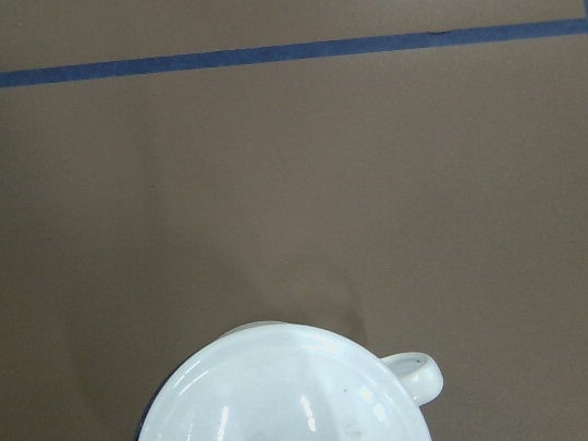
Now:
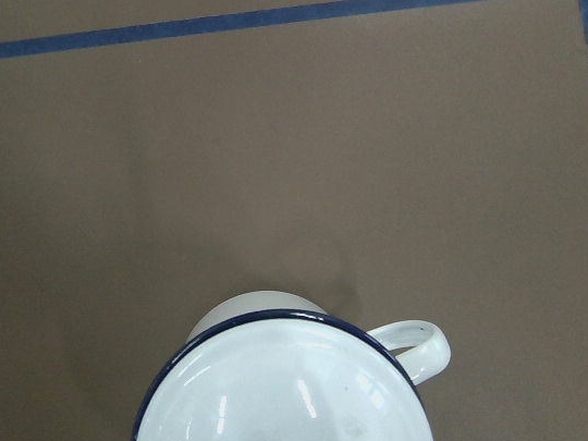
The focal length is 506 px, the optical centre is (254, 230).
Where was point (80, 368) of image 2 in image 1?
[88, 392]
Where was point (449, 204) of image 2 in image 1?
[456, 241]
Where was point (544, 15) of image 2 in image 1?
[556, 57]
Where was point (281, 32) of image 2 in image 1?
[296, 67]
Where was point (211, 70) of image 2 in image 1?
[226, 102]
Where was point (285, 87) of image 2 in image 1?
[298, 121]
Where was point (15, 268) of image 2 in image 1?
[29, 291]
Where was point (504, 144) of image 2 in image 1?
[513, 183]
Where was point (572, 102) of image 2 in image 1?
[581, 144]
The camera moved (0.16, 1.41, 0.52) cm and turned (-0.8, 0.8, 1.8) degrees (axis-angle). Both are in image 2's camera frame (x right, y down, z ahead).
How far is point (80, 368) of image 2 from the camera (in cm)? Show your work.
Match in image 1: (88, 392)
Lens distortion: small
Corrected for the turn = (88, 392) rotated by (0.8, -0.8, -1.8) degrees = (86, 390)
Shift in y = 390 - 368 = 22 px
Pixels from centre = 390 - 230 = 160 px
Depth = (focal length × move down - pixels from centre × move ahead) / shift = (506 × 1.41 - 160 × 0.52) / 22 = (713.46 - 83.2) / 22 = 630.26 / 22 = 28.6 cm
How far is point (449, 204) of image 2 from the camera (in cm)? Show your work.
Match in image 1: (456, 241)
Lens distortion: small
Corrected for the turn = (456, 241) rotated by (0.8, -0.8, -1.8) degrees = (448, 228)
Shift in y = 228 - 204 = 24 px
Pixels from centre = 228 - 230 = -2 px
Depth = (focal length × move down - pixels from centre × move ahead) / shift = (506 × 1.41 - (-2) × 0.52) / 24 = (713.46 - (-1.04)) / 24 = 714.5 / 24 = 29.8 cm
